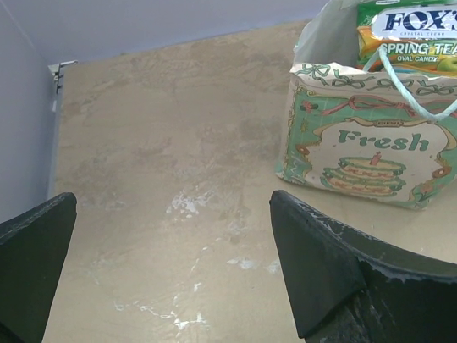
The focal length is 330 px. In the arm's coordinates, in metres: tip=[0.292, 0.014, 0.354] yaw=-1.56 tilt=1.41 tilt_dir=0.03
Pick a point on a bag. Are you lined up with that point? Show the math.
Bag: pixel (373, 135)
Spot straight below the gripper: (218, 300)
Gap right in the picture: about 0.173 m
Gap up in the picture: about 0.124 m
Picture right, in the arm's axes = (cos(yaw), sin(yaw)) = (cos(-1.56), sin(-1.56)) = (0.011, -1.000)
Picture up, in the arm's axes = (-sin(yaw), cos(yaw)) = (1.000, 0.011)
Move = gap right * picture right + gap up * picture up = 0.173 * (0.011, -1.000) + 0.124 * (1.000, 0.011) = (0.126, -0.172) m
Goal = tip + move = (0.292, 0.014) + (0.126, -0.172) = (0.418, -0.158) m
Distance to move = sqrt(0.126^2 + (-0.172)^2) = 0.213 m
Lined up (within 0.02 m)? 0.213 >= 0.02, so no
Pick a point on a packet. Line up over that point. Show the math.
Packet: pixel (415, 25)
Spot straight below the gripper: (218, 300)
Gap right in the picture: about 0.231 m
Gap up in the picture: about 0.227 m
Picture right, in the arm's axes = (cos(yaw), sin(yaw)) = (cos(-1.56), sin(-1.56)) = (0.011, -1.000)
Picture up, in the arm's axes = (-sin(yaw), cos(yaw)) = (1.000, 0.011)
Move = gap right * picture right + gap up * picture up = 0.231 * (0.011, -1.000) + 0.227 * (1.000, 0.011) = (0.230, -0.229) m
Goal = tip + move = (0.292, 0.014) + (0.230, -0.229) = (0.522, -0.215) m
Distance to move = sqrt(0.230^2 + (-0.229)^2) = 0.325 m
Lined up before moving (within 0.02 m)? 0.325 >= 0.02, so no
